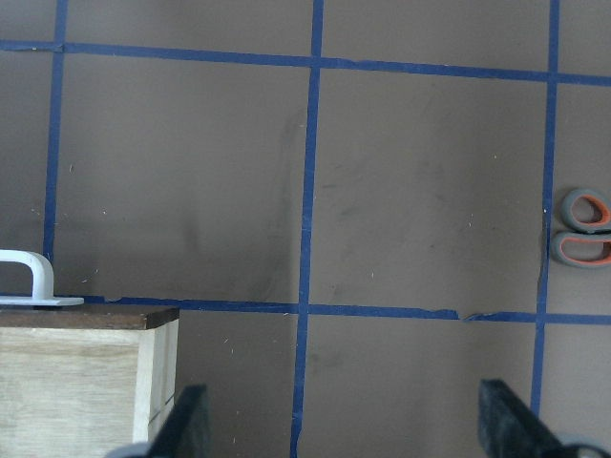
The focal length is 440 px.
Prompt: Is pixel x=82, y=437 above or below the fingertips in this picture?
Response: below

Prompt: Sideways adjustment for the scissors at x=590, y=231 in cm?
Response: 26.4cm to the right

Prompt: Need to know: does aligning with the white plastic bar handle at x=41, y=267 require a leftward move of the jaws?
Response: yes

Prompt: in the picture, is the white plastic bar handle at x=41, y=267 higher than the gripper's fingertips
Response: yes

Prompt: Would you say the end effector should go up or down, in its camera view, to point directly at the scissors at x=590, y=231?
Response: up

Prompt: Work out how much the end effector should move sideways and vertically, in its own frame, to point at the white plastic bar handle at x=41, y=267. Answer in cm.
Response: 18.2cm to the left / 2.1cm up

